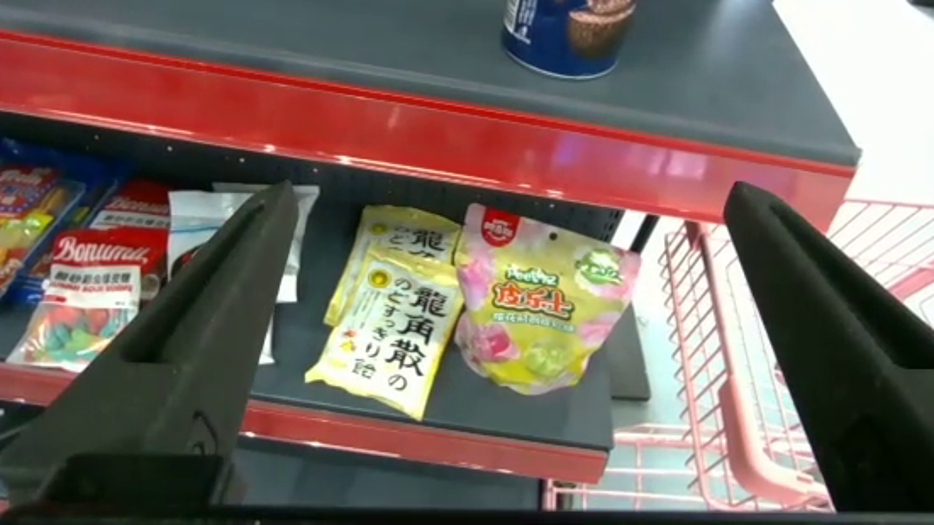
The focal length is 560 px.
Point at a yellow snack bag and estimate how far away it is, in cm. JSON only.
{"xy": [400, 314], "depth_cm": 63.2}
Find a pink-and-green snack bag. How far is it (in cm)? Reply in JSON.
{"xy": [544, 297], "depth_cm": 53.6}
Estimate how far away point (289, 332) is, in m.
0.628
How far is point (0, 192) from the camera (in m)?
0.672
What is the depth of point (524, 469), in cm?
59.3
